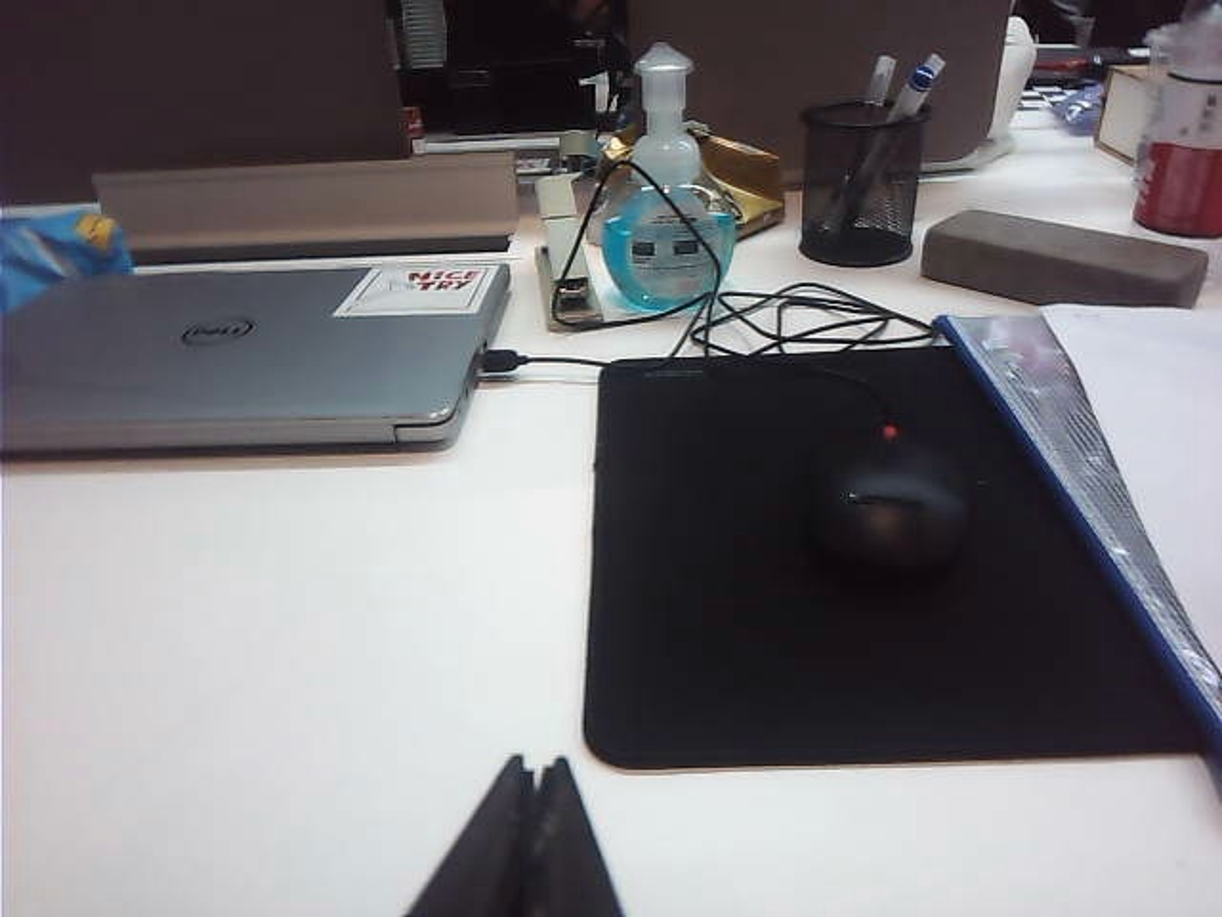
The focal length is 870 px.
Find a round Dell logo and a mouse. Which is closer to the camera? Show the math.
Round Dell logo: at (226, 329), depth ≈ 53.0 cm
Mouse: at (888, 511), depth ≈ 32.6 cm
Depths: 32.6 < 53.0
Answer: mouse
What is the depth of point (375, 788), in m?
0.27
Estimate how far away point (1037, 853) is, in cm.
23.8
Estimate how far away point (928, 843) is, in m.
0.24
